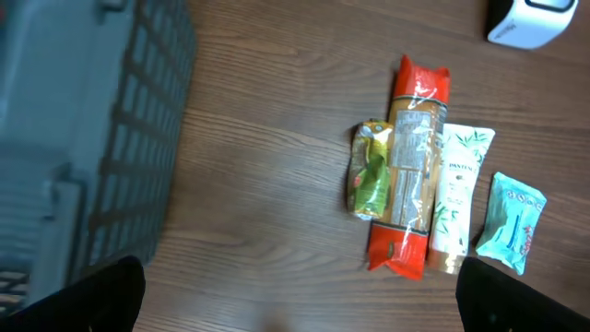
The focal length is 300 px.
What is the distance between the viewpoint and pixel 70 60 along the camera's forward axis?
0.383 m

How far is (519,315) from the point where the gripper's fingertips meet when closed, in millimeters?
58

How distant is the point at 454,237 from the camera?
0.396 meters

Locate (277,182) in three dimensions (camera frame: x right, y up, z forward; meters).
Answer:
(-0.027, -0.022, 0.428)

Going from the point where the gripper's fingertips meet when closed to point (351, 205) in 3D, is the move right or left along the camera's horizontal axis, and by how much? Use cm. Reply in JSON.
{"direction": "right", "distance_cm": 7.3}

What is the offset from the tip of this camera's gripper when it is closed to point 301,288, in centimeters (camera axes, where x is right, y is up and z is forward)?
(0.9, -13.7, 32.6)

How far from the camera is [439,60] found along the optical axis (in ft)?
1.516

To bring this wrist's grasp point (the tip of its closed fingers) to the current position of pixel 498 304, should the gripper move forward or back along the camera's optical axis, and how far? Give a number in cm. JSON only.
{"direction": "back", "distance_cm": 2.6}

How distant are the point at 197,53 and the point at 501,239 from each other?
0.505 m

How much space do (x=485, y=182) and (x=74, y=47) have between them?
0.609 m

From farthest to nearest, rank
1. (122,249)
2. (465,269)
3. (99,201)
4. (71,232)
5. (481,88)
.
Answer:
(481,88) → (122,249) → (99,201) → (71,232) → (465,269)

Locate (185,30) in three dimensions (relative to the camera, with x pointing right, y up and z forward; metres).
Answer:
(-0.120, 0.148, 0.324)

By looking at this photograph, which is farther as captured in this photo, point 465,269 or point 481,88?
point 481,88

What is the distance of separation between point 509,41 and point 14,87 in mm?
696

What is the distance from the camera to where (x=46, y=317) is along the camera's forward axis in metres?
0.062

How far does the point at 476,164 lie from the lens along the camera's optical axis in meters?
0.415

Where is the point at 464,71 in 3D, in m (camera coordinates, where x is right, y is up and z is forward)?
(0.262, 0.149, 0.464)

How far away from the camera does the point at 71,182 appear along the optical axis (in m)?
0.136

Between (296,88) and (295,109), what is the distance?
0.100 feet

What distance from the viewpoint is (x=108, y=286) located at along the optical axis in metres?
0.080

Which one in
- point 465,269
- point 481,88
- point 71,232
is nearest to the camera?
point 465,269

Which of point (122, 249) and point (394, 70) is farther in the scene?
point (394, 70)

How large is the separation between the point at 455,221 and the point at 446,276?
0.314 ft

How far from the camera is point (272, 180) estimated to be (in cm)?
42.7

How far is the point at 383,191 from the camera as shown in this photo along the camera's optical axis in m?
0.379
